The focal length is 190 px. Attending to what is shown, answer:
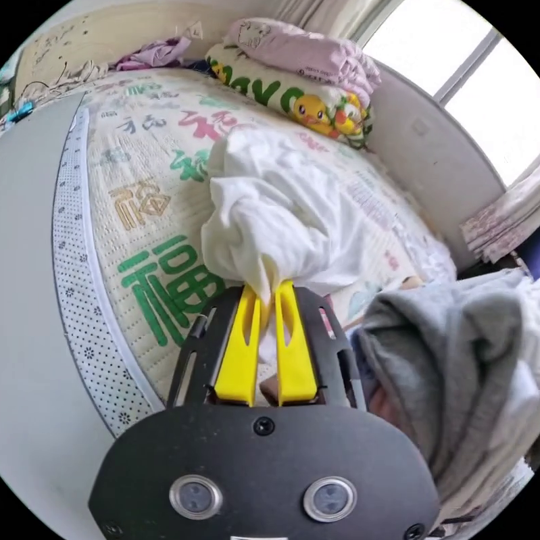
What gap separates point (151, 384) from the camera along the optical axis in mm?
121

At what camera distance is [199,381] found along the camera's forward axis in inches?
2.37

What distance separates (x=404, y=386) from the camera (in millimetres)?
82

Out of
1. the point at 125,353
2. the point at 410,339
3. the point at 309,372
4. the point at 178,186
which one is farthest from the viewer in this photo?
the point at 178,186

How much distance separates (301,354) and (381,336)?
68 millimetres

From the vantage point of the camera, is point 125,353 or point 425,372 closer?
point 425,372

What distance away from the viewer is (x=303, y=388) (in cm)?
6.0

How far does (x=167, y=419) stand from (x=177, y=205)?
23.3 centimetres

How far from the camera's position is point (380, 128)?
83.6cm

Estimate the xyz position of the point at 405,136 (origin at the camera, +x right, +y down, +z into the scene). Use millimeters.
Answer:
(787, -787, 777)

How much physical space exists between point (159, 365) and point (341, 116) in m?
0.931

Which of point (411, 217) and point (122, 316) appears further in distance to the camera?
point (411, 217)

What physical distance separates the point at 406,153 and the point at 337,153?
65.5cm

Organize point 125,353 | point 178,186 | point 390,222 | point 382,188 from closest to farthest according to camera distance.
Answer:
point 125,353 → point 178,186 → point 390,222 → point 382,188

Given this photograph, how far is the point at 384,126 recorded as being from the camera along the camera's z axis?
0.818 meters

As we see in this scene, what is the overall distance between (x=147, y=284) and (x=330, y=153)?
2.132 ft

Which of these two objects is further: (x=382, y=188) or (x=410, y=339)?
(x=382, y=188)

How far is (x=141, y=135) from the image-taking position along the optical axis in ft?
0.855

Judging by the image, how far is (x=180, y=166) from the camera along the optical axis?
0.253 m

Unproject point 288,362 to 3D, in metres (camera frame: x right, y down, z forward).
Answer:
(0.007, 0.036, 0.070)

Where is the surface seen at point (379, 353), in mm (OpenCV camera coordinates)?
(69, 52, 101)

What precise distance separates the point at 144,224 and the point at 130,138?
0.769 ft

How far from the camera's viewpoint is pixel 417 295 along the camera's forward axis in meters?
0.106
